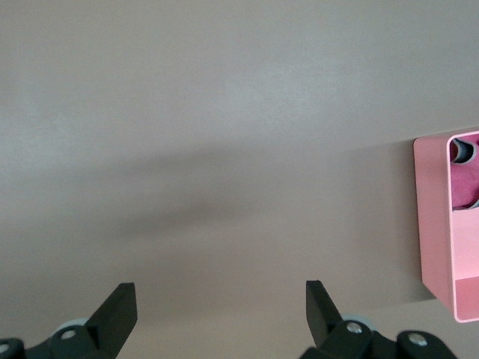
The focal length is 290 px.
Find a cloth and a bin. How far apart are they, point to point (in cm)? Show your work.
Cloth: at (465, 188), depth: about 51.3 cm
Bin: at (434, 217), depth: about 49.3 cm
Difference in the image plane: about 8.6 cm
Depth difference = 51.3 - 49.3 = 2.0 cm
Total distance = sqrt(difference in the image plane^2 + depth difference^2) = sqrt(8.6^2 + 2.0^2) = 8.8 cm
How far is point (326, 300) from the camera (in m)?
0.127
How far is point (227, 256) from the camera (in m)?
0.565
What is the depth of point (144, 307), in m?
0.582
